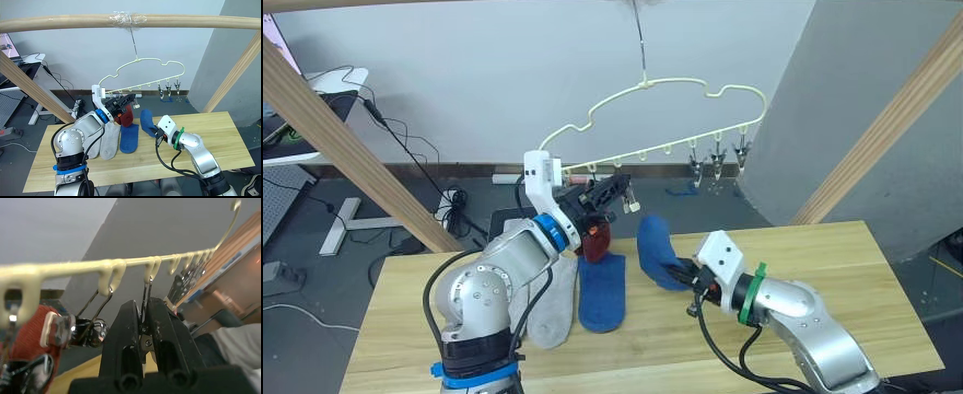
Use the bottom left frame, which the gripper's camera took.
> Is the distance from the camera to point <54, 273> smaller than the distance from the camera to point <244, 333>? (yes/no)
Yes
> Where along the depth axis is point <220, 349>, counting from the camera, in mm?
922
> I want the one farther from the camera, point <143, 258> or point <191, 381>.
point <143, 258>
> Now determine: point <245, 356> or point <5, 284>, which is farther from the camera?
point <245, 356>
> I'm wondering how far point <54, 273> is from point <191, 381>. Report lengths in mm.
89
